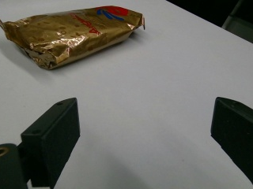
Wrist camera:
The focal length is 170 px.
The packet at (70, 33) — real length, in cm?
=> 14 cm
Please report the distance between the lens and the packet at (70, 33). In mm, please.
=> 195 mm
